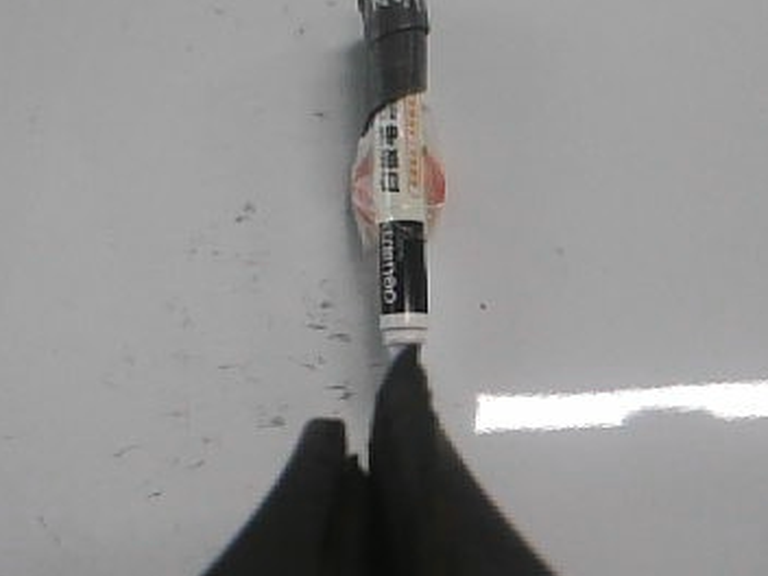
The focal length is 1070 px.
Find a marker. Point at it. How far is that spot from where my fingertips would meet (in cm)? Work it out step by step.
Where the fingertips would meet: at (373, 558), depth: about 11.6 cm
Marker: at (391, 1), depth: about 32.8 cm
Forward = object depth - fingertip depth = 32.8 - 11.6 = 21.2 cm
Right of the fingertips: about 0.5 cm
Down from the fingertips: about -11.0 cm
Distance = sqrt(forward^2 + right^2 + down^2) = sqrt(21.2^2 + 0.5^2 + (-11.0)^2) = 23.9 cm
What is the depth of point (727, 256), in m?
0.337
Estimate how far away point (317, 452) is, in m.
0.101
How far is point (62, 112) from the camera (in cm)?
35.4
